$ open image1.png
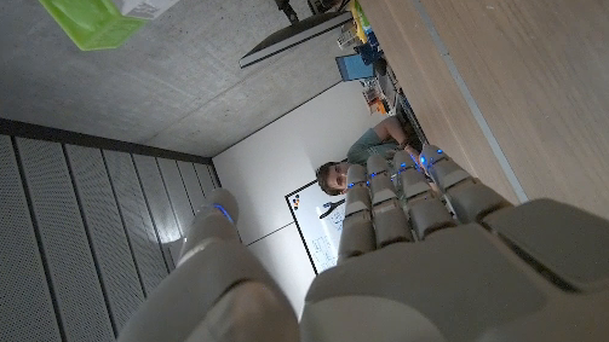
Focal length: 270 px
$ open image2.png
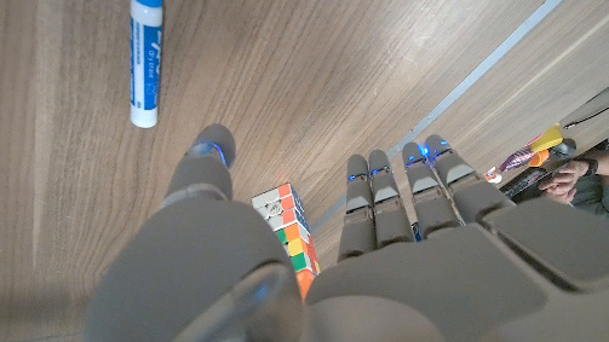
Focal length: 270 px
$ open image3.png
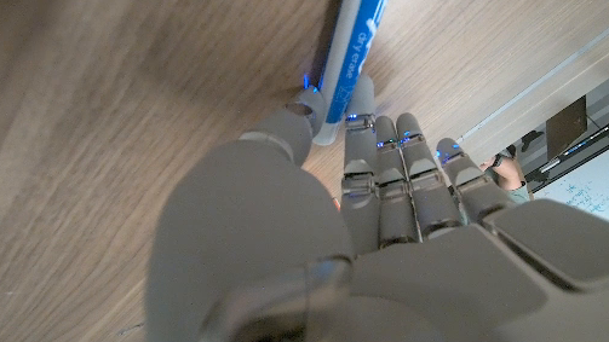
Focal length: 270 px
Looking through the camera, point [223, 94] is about 10.0 centimetres away.
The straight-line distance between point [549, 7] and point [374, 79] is 10.5 centimetres.
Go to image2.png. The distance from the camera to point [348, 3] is 20.5 centimetres.
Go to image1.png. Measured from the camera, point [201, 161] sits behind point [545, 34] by 243.6 centimetres.
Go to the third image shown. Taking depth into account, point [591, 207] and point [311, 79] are 223.4 centimetres apart.
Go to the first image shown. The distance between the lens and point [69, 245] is 137.9 centimetres.
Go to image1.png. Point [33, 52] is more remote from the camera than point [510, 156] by 91.5 centimetres.
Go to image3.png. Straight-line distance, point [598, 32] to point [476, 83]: 11.0 centimetres.
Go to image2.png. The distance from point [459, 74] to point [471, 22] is 5.7 centimetres.
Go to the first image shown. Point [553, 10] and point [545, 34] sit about 1.5 centimetres from each other.
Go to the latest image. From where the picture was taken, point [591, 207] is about 149.4 centimetres away.
